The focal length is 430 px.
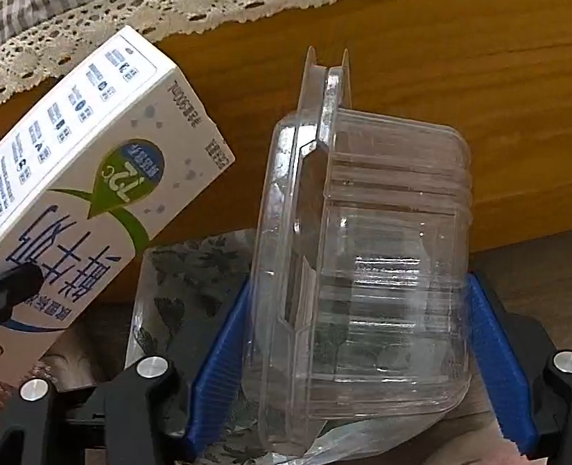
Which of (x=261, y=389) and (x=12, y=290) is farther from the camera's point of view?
(x=12, y=290)

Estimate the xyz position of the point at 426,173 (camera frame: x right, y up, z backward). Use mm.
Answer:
(38, 16, -111)

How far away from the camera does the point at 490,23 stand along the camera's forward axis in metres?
0.198

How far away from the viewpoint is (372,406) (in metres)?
0.102

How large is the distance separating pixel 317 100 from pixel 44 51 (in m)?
0.204

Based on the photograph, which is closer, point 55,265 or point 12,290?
point 12,290

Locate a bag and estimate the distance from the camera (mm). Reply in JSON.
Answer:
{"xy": [177, 289], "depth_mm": 435}

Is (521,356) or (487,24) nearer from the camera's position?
(521,356)

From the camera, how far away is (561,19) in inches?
7.37

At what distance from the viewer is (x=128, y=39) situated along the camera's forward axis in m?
0.191

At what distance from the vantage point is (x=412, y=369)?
0.101m

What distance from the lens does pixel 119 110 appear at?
166mm

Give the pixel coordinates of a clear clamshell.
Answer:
(364, 268)

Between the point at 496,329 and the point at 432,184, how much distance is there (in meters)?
0.044

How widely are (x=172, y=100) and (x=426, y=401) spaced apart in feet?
0.499

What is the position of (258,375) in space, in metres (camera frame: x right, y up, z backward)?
(-0.008, -0.036, -0.105)

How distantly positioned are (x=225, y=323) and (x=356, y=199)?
0.046 meters

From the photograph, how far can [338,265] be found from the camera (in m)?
0.106

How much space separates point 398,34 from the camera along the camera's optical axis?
0.691ft
